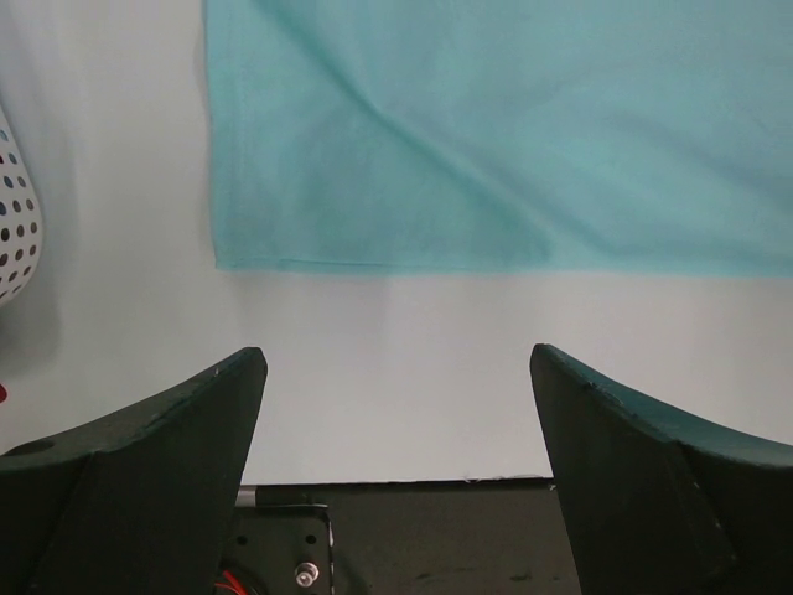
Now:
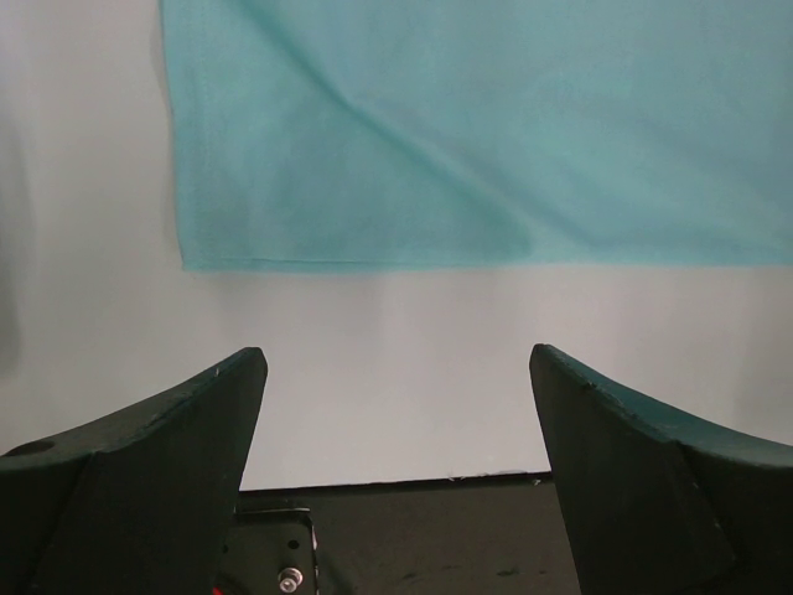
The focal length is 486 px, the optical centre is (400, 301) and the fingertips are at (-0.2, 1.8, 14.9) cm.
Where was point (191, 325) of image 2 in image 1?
[220, 321]
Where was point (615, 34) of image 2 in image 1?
[635, 48]
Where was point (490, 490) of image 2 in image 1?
[505, 493]
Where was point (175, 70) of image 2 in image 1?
[215, 78]
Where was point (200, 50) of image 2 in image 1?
[239, 60]
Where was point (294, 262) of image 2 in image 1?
[320, 263]
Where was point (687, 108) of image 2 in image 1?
[706, 121]
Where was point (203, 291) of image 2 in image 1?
[233, 289]
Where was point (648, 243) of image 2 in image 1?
[666, 253]
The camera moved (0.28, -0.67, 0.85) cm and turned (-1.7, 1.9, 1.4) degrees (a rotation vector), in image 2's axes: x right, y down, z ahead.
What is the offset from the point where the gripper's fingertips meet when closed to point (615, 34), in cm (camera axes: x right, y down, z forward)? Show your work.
Match in image 1: (635, 48)
Lens distortion: small
Corrected for the turn = (635, 48) rotated by (1.7, -1.9, -1.4) degrees = (613, 28)
Shift in y = 28 - 34 = -6 px, too small to triangulate
Depth by eye ≈ 23.7 cm
Right of the camera ≈ 10.6 cm
Down from the camera ≈ -13.2 cm
From the fingertips = (right, down, depth) - fingertips = (10.6, -13.2, 23.7) - (-0.2, 1.8, 14.9) = (10.8, -15.0, 8.8) cm
Between the fingers? no
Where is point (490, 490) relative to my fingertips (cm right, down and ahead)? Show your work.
Match in image 1: (505, 493)
Lens distortion: small
Corrected for the turn = (505, 493) rotated by (1.7, -1.9, -1.4) degrees = (492, 473)
Shift in y = 473 - 490 = -17 px
Pixels from centre = 473 - 301 = 172 px
Depth = (focal length * move down - pixels from centre * move ahead) / shift = (486 * (-0.67) - 172 * 0.85) / (-17) = (-325.62 - 146.2) / (-17) = -471.82 / (-17) = 27.8 cm
Right of the camera = (x - centre x) * depth / focal length = (490 - 400) * 27.8 / 486 = 5.1 cm
Down from the camera = (y - centre y) * depth / focal length = (490 - 301) * 27.8 / 486 = 10.8 cm
From the fingertips = (right, down, depth) - fingertips = (5.1, 10.8, 27.8) - (-0.2, 1.8, 14.9) = (5.3, 9.0, 12.9) cm
Between the fingers? no
